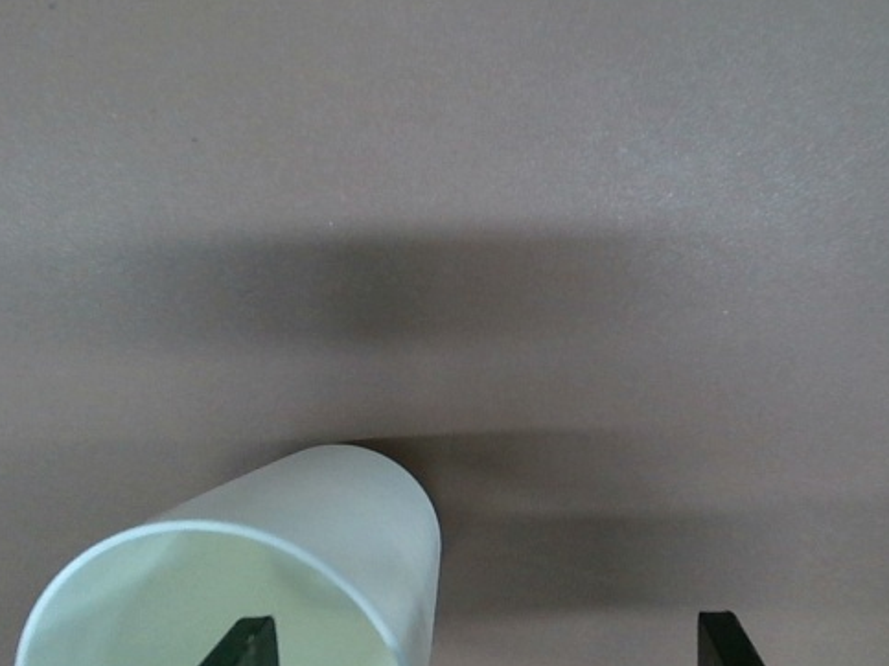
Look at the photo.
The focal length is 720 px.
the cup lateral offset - Left by 2.9 cm
